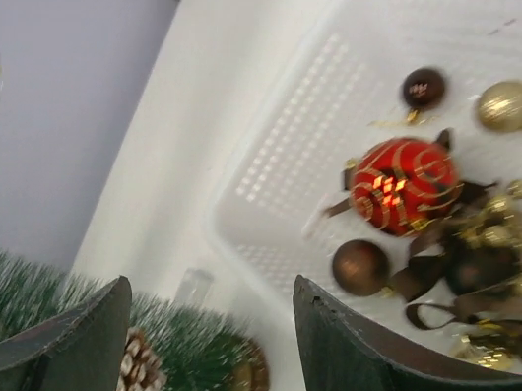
> To swap the places of the pinecone and the gold bauble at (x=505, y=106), which way in the image must the gold bauble move, left or right?
Left
> Wiping the photo from its right edge toward its left edge, which gets reached sooner, the pinecone or the gold bauble?
The gold bauble
